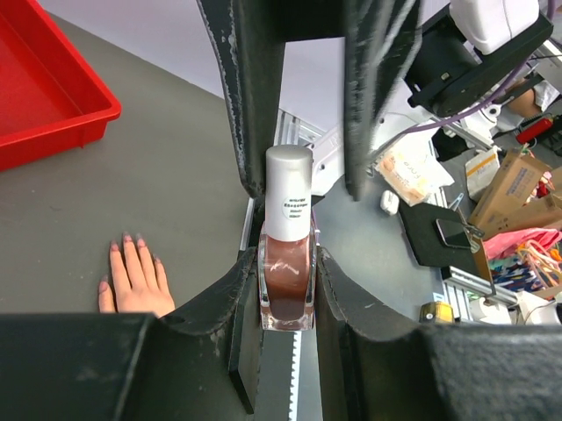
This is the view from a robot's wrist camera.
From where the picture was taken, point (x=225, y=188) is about 0.626m away.
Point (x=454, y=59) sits 0.364m from the camera.
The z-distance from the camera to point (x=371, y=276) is 0.705m.
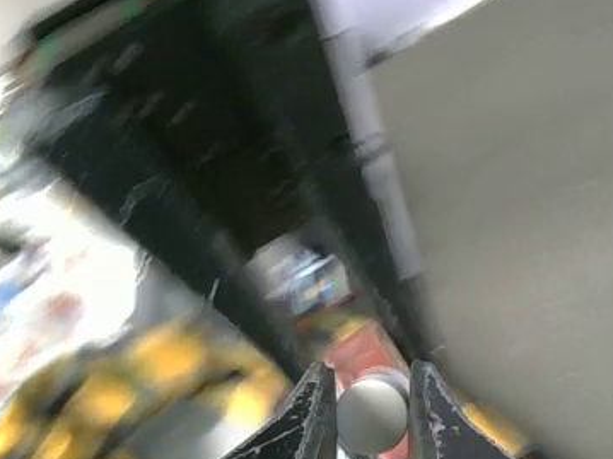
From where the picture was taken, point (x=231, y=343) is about 0.663m away.
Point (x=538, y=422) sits 0.522m from the camera.
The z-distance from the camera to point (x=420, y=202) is 0.687m.
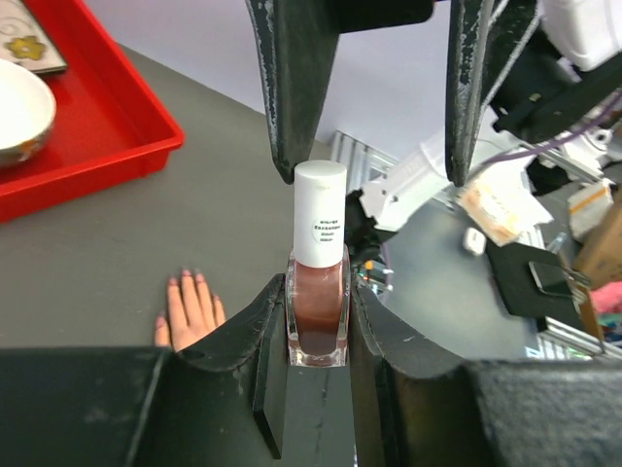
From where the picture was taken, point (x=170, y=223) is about 0.548m away.
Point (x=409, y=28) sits 0.625m from the camera.
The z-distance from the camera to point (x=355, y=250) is 0.533m.
